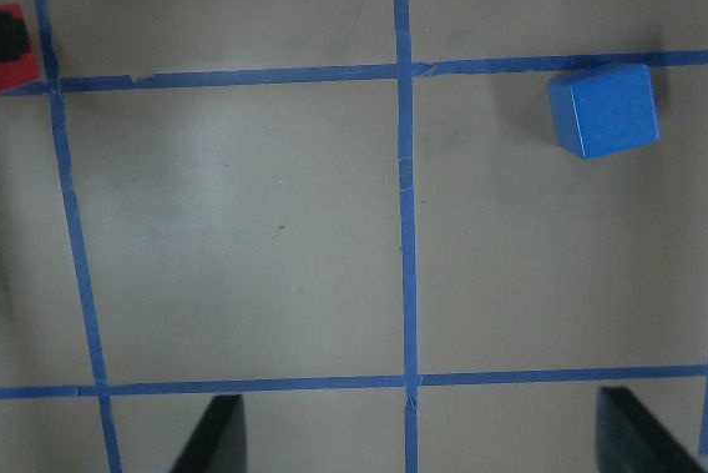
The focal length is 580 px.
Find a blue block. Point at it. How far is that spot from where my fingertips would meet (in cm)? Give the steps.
Where the fingertips would meet: pixel (416, 403), depth ≈ 16.0 cm
Blue block: pixel (602, 106), depth ≈ 35.3 cm
Ahead = object depth − fingertip depth = 35.3 − 16.0 = 19.3 cm
Right of the fingertips ≈ 12.8 cm
Down from the fingertips ≈ -11.1 cm
Straight-line distance = √(ahead² + right² + down²) = √(19.3² + 12.8² + (-11.1)²) = 25.7 cm
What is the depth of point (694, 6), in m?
0.388
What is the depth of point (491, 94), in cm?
40.3
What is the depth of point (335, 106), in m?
0.406
